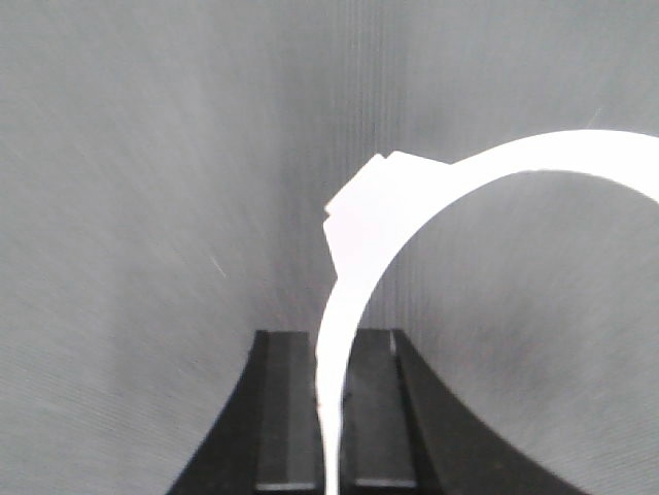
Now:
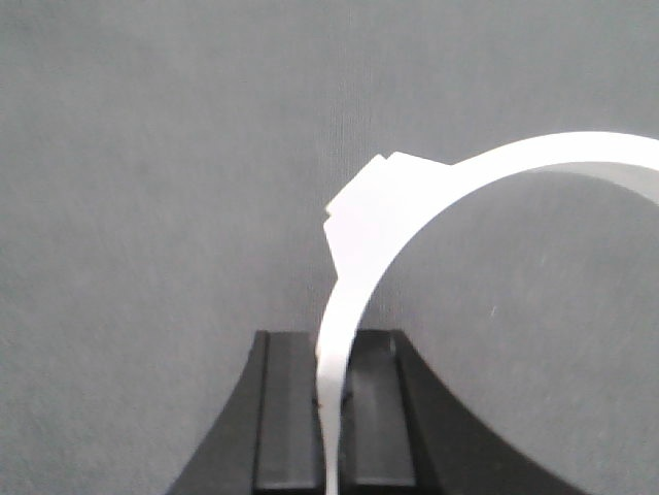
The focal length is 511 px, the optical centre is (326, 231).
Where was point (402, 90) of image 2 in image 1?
out of view
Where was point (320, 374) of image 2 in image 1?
moved
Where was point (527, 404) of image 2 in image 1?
[617, 300]
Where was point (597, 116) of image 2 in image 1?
out of view
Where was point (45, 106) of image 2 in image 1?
out of view
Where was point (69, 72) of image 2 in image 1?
out of view
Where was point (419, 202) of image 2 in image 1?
moved
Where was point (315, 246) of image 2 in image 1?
[249, 22]
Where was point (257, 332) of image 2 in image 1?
moved
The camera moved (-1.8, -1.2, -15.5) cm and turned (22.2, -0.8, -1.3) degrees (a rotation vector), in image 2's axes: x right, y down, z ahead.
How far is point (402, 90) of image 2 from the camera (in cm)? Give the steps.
Match in image 1: out of view, so can't triangulate
Depth ≈ 44.9 cm
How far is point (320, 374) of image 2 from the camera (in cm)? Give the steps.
Match in image 1: it moved, so can't triangulate
Depth ≈ 10.2 cm
